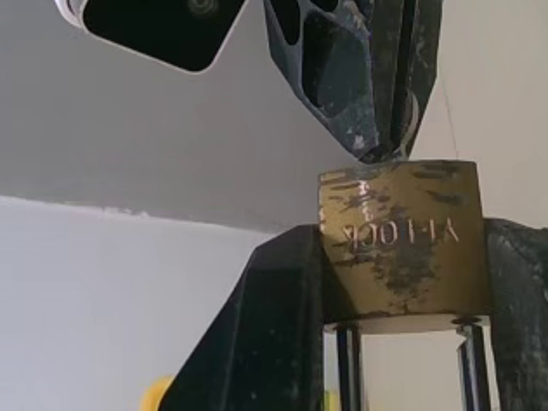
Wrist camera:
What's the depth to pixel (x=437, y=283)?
0.089 meters
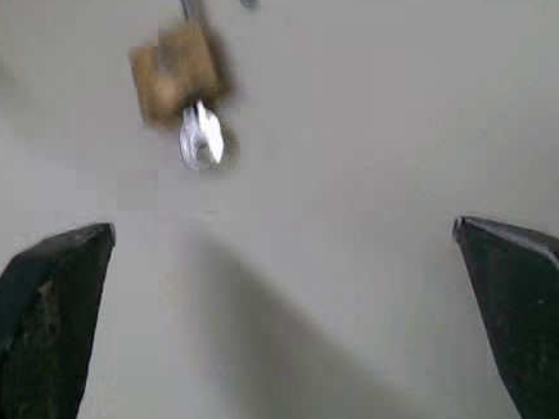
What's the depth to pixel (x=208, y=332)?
0.128 meters
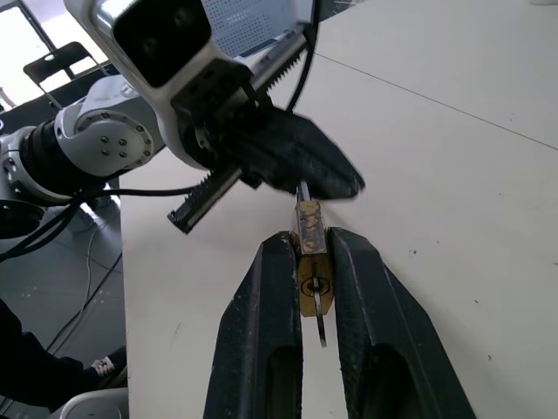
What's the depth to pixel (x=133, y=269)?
0.339 meters
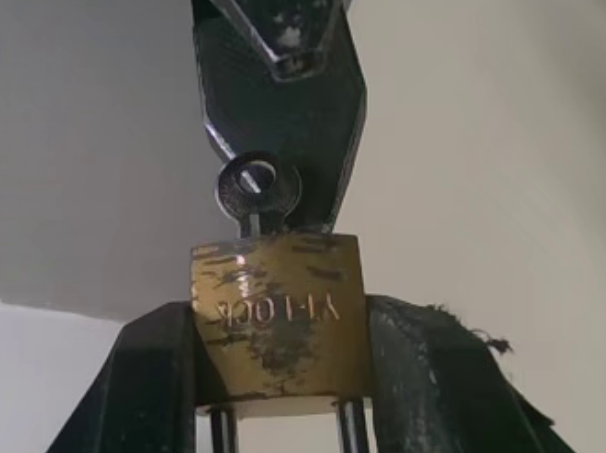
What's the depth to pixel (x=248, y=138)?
0.113 meters
